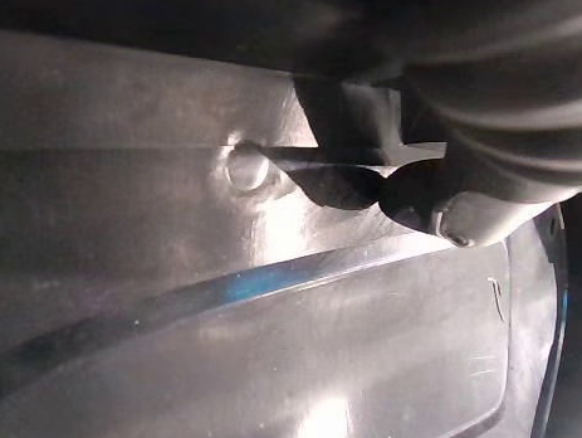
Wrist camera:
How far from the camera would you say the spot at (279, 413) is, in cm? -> about 12.3cm
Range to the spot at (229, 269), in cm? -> about 10.7cm
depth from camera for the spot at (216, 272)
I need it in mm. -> about 106mm
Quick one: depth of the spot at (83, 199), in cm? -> about 8.4cm
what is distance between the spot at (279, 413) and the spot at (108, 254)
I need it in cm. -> about 7.6cm
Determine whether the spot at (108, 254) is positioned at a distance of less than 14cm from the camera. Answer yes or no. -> yes
